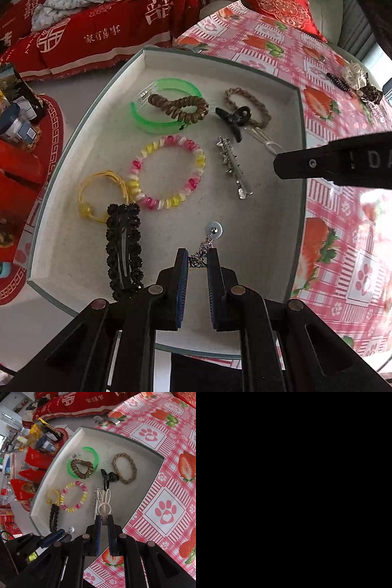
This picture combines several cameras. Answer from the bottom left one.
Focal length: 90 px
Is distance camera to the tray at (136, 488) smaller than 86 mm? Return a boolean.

false

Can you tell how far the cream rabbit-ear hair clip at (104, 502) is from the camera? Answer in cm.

12.9

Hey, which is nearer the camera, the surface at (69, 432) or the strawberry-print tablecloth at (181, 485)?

strawberry-print tablecloth at (181, 485)

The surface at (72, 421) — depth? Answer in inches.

42.2

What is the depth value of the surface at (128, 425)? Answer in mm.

191

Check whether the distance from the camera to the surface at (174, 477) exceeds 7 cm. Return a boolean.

true

